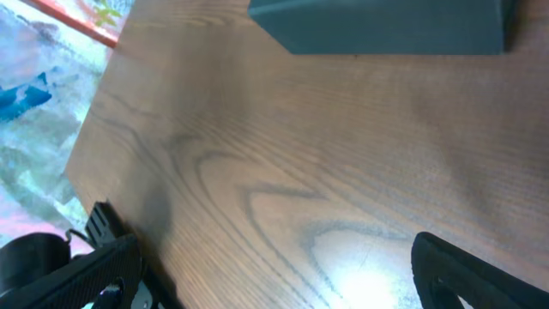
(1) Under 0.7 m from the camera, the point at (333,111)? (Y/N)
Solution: Y.
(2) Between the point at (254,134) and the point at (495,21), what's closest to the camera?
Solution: The point at (495,21).
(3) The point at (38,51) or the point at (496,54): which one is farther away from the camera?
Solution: The point at (38,51).
